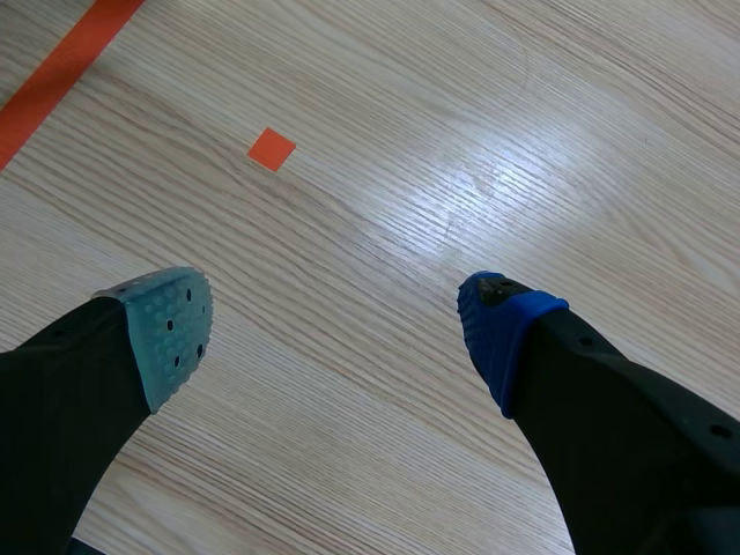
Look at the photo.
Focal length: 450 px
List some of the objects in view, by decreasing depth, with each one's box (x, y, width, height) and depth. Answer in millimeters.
orange square tape: [247, 128, 49, 43]; 254 mm
orange tape strip: [0, 0, 145, 171]; 234 mm

